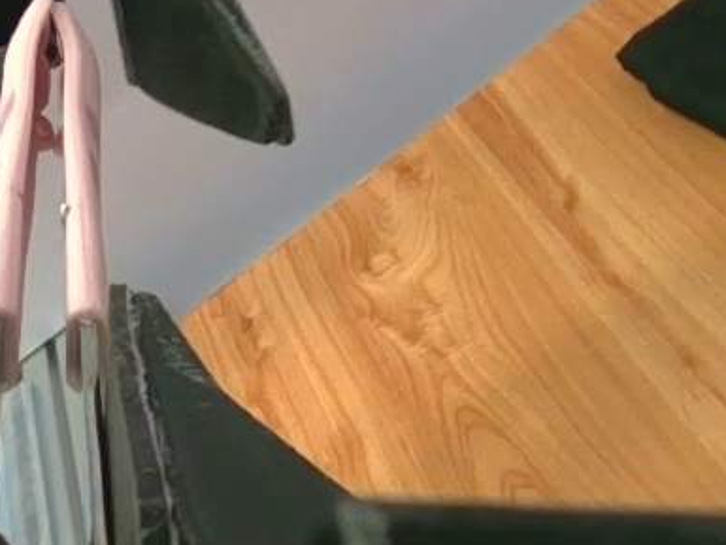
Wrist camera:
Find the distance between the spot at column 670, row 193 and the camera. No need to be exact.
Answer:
Approximately 576 millimeters.
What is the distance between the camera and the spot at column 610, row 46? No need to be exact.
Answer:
Roughly 654 millimeters from the viewpoint.
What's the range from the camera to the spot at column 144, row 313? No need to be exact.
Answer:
Somewhere near 127 millimeters.
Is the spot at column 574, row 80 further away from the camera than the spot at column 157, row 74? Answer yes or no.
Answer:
Yes
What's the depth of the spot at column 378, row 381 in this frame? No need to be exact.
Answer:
The depth is 603 millimeters.
